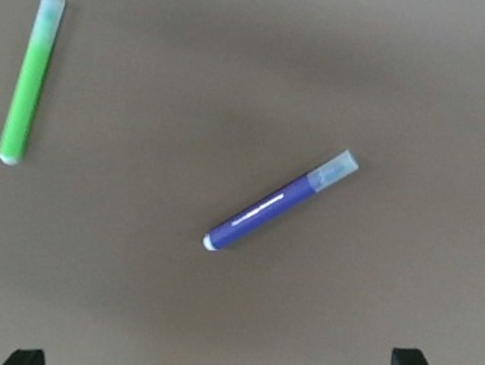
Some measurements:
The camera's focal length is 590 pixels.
If you slide a card upward over the picture from the bottom, which of the purple pen seen at [279, 202] or the green pen seen at [29, 80] disappears later? -> the green pen
To keep clear of the green pen seen at [29, 80], which way should the gripper head, right or left, from the camera's view? -> right
